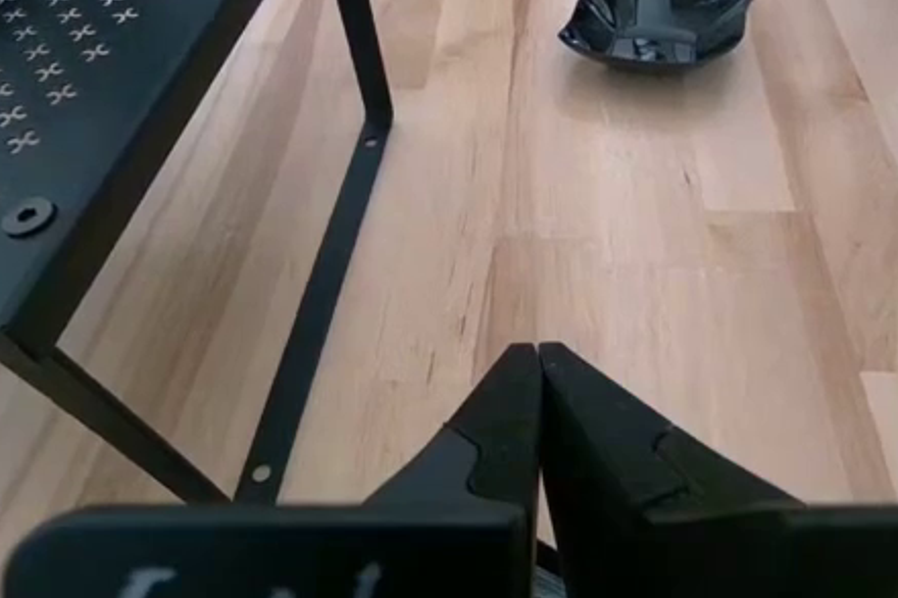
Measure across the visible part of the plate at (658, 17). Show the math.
Real size ≈ 9.2 cm
Opposite edges: (572, 13), (745, 28)
Size in the image = √((745 − 572)² + (28 − 13)²) = 174 px
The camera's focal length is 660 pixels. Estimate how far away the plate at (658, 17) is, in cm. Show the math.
Depth = focal length × real size / size in the image = 660 × 9.2 / 174 = 34.9 cm
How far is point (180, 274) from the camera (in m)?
0.295
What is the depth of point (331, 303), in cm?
28.0
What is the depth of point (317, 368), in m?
0.262
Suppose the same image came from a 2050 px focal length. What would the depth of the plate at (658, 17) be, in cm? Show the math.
Depth = focal length × real size / size in the image = 2050 × 9.2 / 174 = 108.4 cm
